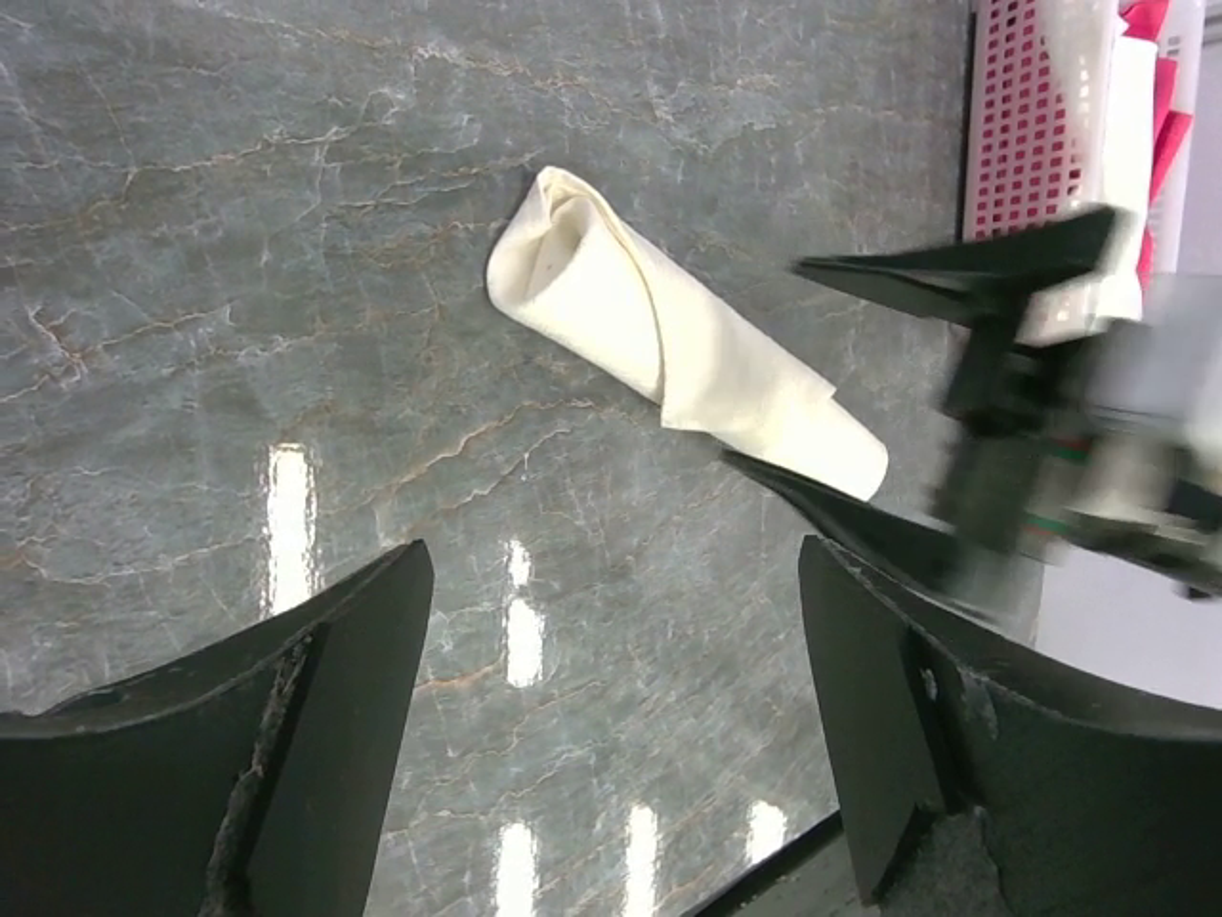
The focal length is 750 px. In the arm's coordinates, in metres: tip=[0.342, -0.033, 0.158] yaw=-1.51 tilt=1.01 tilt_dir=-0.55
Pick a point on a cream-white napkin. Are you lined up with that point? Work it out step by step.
Cream-white napkin: at (575, 276)
Going straight down, the gripper lands at: (323, 481)
Error right in the picture ≈ 0.085 m
Error up in the picture ≈ 0.074 m
Picture right, in the arm's axes = (cos(yaw), sin(yaw)) = (cos(-1.51), sin(-1.51)) = (0.061, -0.998)
Picture up, in the arm's axes = (-sin(yaw), cos(yaw)) = (0.998, 0.061)
Move = error right × picture right + error up × picture up = 0.085 × (0.061, -0.998) + 0.074 × (0.998, 0.061) = (0.079, -0.080) m
Goal = tip + move = (0.342, -0.033) + (0.079, -0.080) = (0.421, -0.113) m
Length of the move = √(0.079² + (-0.080)²) = 0.112 m
Lined up (within 0.02 m)? 0.112 ≥ 0.02, so no
